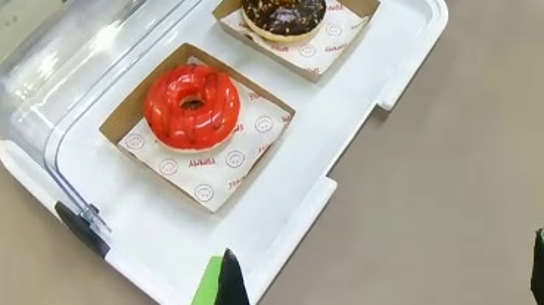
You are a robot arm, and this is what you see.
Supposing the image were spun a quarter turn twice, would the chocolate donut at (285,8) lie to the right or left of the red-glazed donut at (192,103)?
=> left
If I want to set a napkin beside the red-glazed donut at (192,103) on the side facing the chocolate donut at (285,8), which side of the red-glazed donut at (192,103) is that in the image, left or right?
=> right
